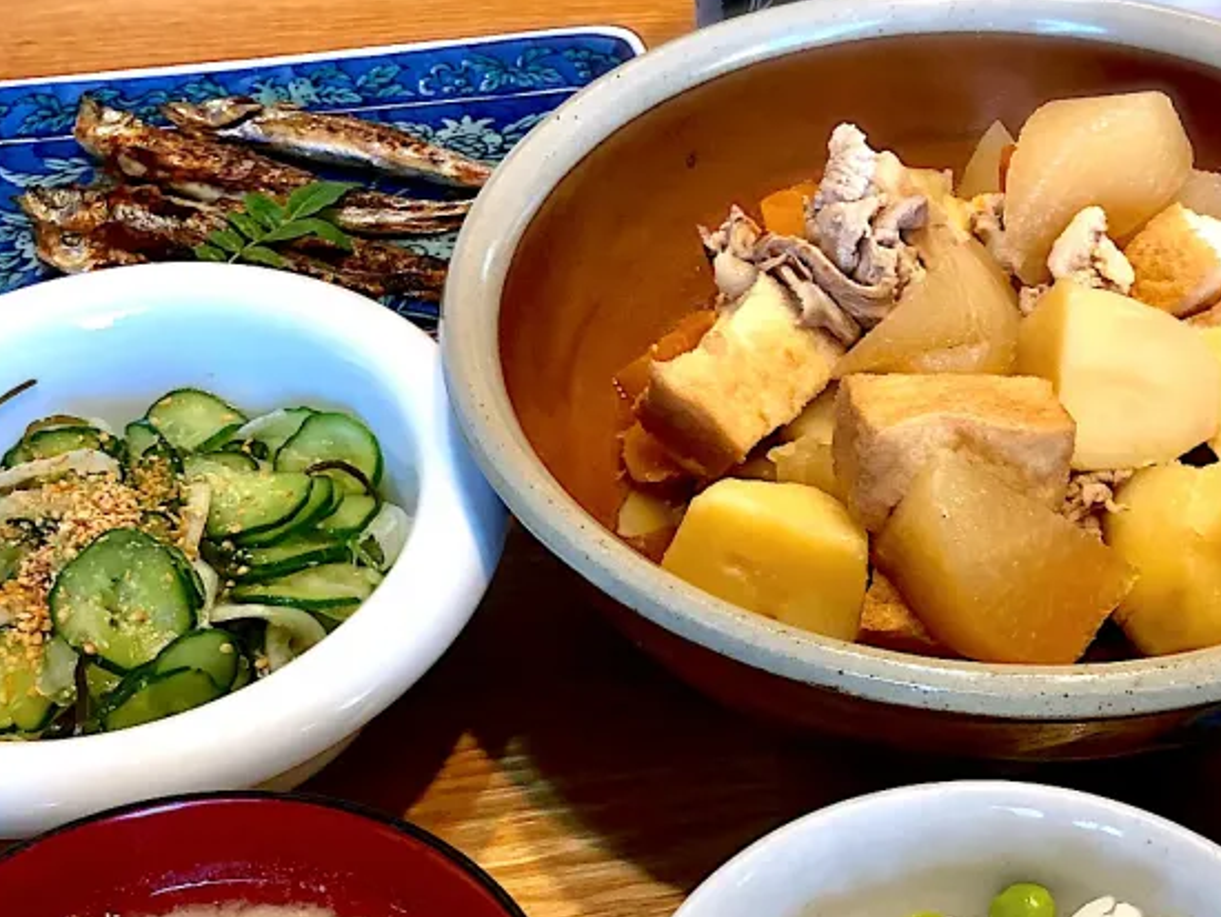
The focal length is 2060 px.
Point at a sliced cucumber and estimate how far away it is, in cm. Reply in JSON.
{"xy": [125, 598], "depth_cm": 36.4}
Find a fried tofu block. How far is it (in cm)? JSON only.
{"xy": [946, 429], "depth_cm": 34.7}
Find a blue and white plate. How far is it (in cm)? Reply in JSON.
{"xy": [32, 147], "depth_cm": 48.9}
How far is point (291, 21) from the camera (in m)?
0.55
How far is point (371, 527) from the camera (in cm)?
38.6
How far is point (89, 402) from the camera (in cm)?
40.5
